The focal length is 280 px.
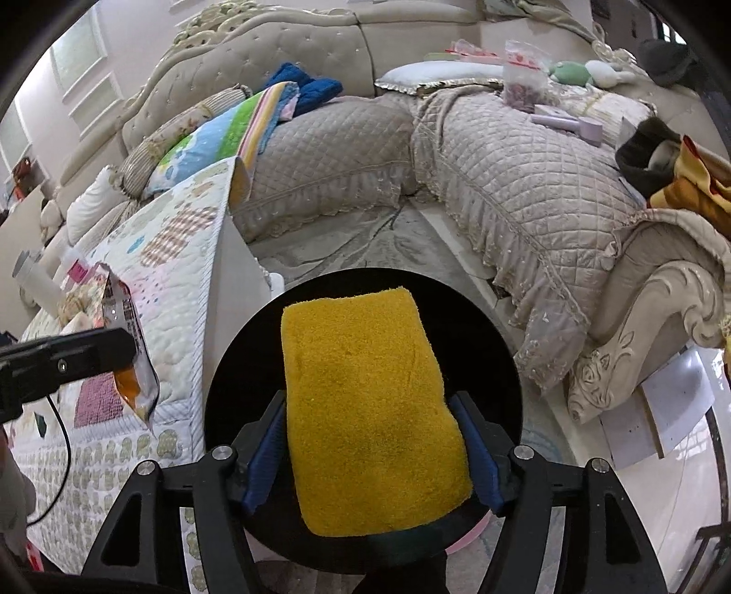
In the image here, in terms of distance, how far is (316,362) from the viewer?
0.106 meters

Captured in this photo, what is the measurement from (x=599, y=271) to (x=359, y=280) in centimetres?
41.1

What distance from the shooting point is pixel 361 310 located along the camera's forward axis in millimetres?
121

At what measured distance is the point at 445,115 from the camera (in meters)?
0.713

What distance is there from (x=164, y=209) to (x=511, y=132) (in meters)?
0.751

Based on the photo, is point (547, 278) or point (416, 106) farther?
point (416, 106)

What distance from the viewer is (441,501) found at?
0.080m

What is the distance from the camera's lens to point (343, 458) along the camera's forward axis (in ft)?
0.285

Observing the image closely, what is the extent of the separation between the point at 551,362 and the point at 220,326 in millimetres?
560

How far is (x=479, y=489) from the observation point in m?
0.070

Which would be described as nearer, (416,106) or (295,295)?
(295,295)

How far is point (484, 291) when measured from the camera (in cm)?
75.7

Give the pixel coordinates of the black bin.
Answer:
[238,365]

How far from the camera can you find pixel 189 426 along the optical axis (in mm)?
148

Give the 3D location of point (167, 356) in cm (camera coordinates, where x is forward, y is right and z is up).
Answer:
(17.8, -15.6, -2.5)

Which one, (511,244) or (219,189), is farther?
(511,244)

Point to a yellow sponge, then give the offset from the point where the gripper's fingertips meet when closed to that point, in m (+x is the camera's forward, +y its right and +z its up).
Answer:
(370,411), offset (-0.035, 0.000, 0.006)

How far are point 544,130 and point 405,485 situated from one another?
77.9cm

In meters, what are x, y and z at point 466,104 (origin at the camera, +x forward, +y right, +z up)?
(0.658, 0.316, 0.703)
